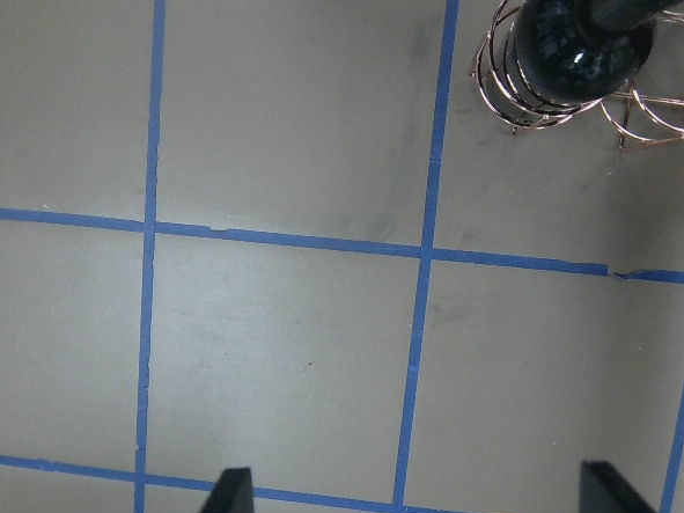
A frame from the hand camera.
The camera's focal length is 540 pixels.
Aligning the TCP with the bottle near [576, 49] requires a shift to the right.
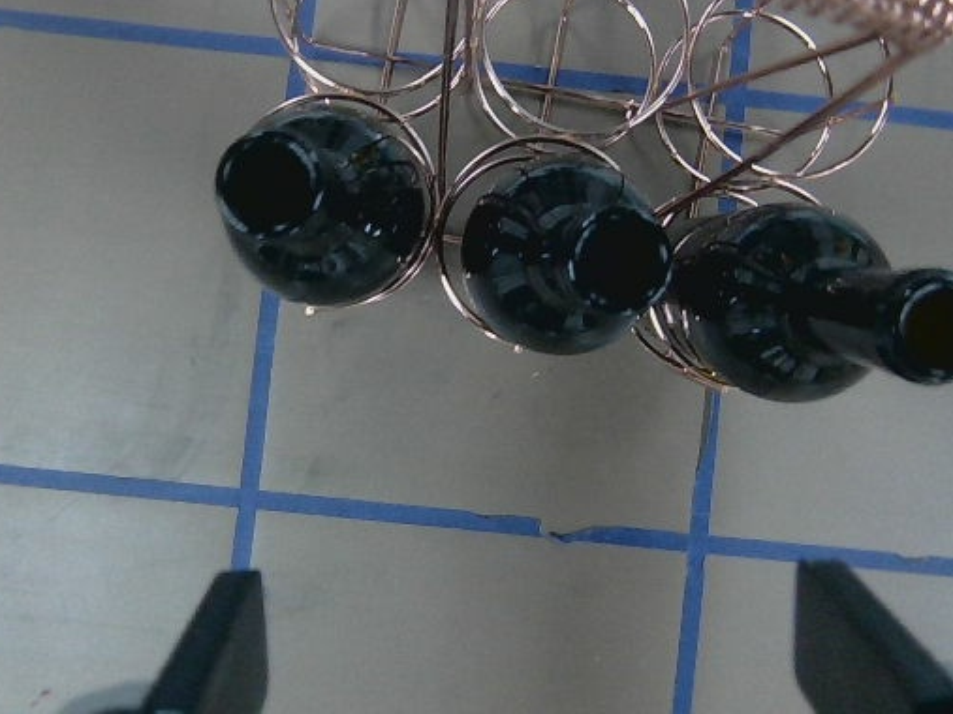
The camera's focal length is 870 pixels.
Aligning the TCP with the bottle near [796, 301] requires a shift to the right.
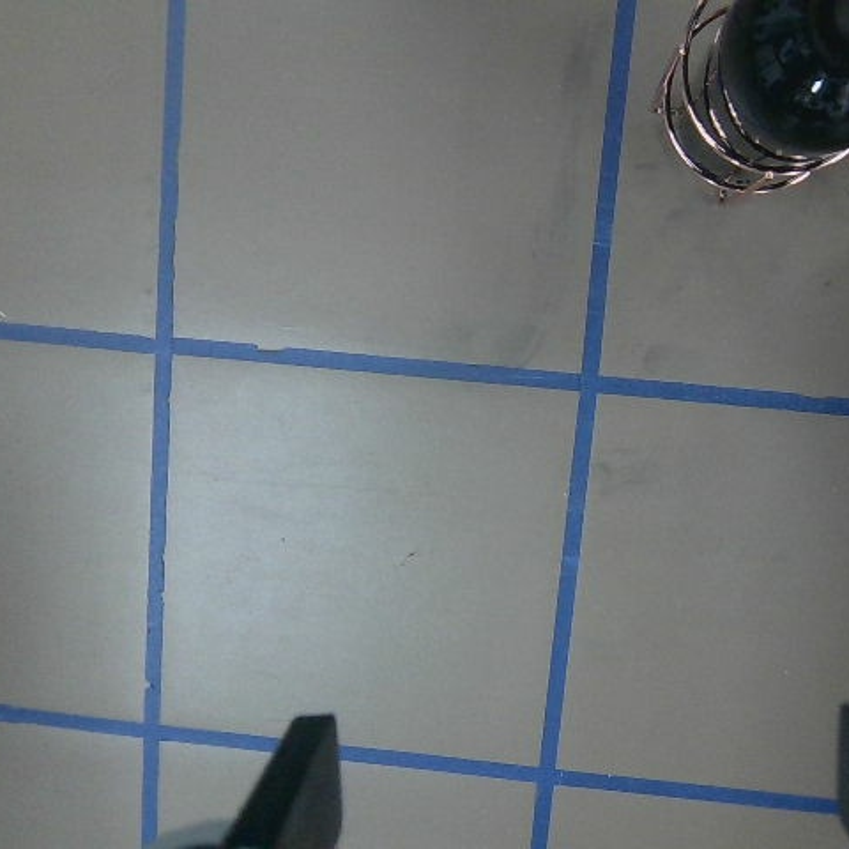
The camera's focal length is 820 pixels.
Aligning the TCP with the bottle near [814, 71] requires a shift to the right.
